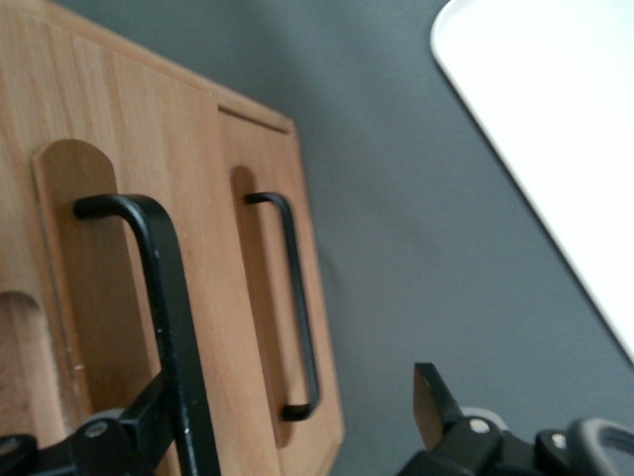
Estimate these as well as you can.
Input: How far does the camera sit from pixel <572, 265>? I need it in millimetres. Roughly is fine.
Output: 329 mm.
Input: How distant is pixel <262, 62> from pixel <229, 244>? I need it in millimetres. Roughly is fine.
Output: 258 mm.
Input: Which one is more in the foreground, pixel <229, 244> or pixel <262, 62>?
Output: Pixel <229, 244>.
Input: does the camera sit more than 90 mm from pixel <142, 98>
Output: Yes.
